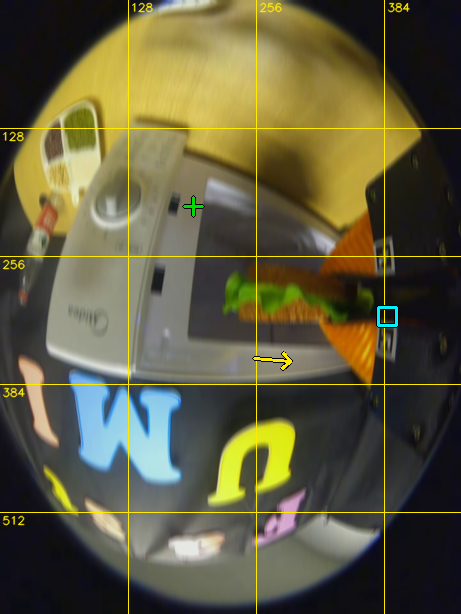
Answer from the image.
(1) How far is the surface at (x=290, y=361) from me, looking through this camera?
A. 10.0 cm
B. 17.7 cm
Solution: B
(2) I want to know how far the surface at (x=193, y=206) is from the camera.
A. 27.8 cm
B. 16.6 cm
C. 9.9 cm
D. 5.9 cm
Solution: B
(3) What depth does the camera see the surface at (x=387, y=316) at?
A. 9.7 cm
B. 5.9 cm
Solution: B
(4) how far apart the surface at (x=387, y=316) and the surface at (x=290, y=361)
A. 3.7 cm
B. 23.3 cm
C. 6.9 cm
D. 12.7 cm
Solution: D
